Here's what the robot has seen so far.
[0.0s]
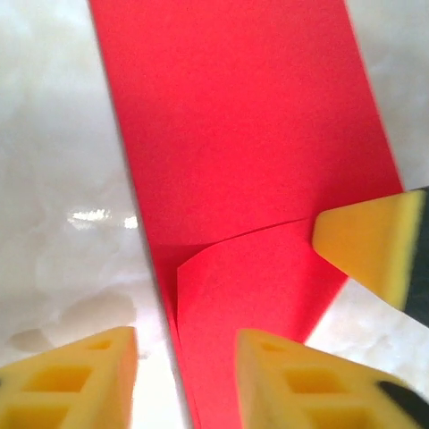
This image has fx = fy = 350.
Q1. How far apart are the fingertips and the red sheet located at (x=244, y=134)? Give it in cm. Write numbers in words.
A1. Eight centimetres

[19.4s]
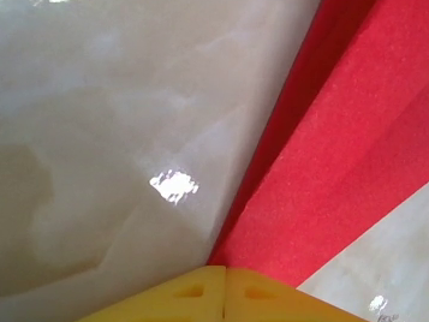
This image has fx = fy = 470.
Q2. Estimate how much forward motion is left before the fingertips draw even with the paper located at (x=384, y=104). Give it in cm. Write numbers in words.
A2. Three centimetres

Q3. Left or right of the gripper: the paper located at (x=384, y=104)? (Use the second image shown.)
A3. Right

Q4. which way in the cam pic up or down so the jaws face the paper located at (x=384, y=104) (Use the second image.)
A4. Up

